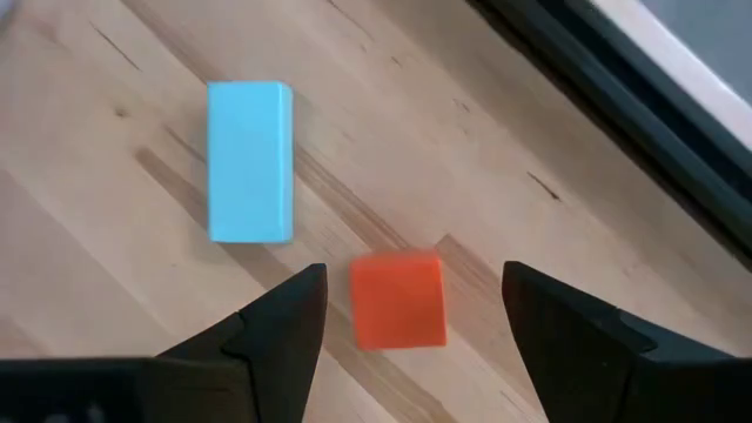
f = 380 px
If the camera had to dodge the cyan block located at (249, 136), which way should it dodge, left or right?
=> right
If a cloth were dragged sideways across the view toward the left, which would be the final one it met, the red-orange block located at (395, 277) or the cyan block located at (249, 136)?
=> the cyan block
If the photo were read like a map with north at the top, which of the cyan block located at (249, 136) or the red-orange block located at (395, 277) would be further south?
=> the red-orange block
